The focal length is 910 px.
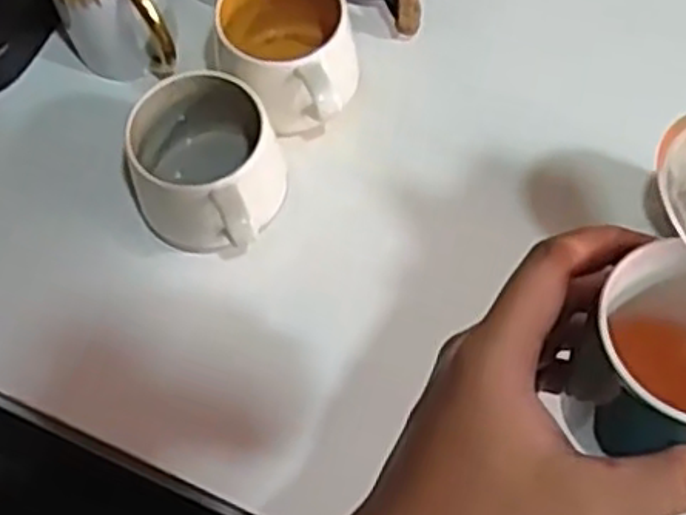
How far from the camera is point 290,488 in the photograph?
490mm

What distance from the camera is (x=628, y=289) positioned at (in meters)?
0.305

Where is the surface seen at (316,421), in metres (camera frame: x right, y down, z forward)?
(-0.015, 0.090, 0.499)

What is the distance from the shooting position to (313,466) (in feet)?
1.629

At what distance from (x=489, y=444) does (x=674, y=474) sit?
0.186ft

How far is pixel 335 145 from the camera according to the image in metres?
0.584

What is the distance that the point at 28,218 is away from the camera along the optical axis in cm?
59.8

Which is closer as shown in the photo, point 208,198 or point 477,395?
point 477,395

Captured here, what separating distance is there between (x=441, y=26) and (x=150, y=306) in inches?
10.51

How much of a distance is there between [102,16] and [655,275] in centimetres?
37.8

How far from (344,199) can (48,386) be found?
0.209 m

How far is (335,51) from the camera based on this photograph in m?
0.536

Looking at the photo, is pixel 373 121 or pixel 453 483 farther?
pixel 373 121

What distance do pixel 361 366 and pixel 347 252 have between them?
0.254ft

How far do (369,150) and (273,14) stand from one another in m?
0.111

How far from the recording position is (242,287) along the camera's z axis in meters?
0.547

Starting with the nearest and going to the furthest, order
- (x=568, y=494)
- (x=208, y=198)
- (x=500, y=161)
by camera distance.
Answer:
(x=568, y=494)
(x=208, y=198)
(x=500, y=161)

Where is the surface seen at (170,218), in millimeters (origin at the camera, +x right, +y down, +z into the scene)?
(-97, -22, 507)

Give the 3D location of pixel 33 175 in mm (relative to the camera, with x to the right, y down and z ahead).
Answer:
(-206, -55, 600)

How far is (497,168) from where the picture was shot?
55.6 cm

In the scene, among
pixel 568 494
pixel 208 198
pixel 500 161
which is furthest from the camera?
pixel 500 161

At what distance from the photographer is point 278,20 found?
599mm

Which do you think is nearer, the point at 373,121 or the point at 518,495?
the point at 518,495
